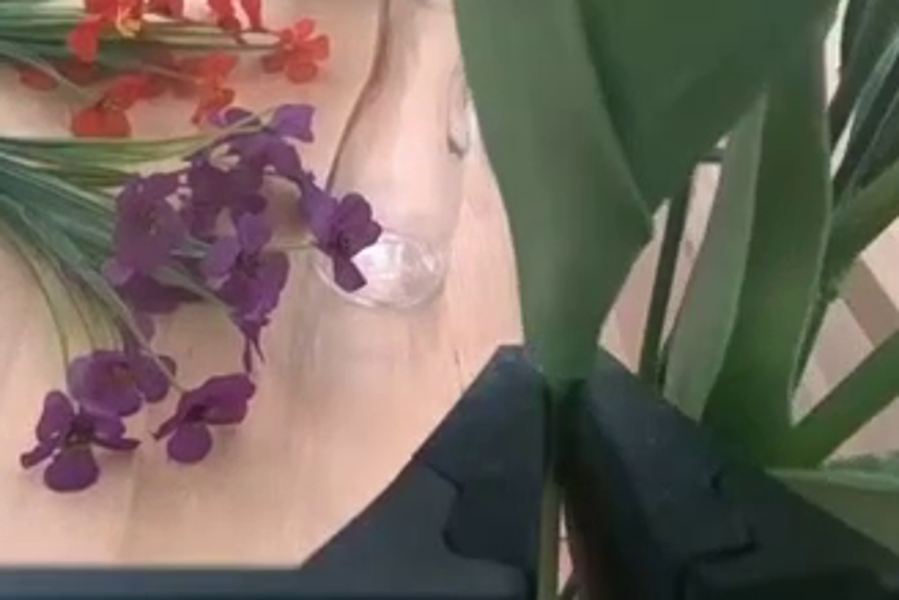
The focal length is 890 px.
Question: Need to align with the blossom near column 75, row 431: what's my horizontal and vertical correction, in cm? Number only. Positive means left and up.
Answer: 13.1, -9.9

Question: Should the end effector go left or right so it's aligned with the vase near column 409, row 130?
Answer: left

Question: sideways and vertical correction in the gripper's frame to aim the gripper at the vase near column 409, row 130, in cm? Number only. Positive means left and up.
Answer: 2.7, -2.1

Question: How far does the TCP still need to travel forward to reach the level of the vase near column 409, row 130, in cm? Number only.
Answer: 23.3

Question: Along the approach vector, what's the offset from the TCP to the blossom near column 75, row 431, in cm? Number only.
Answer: 14.7

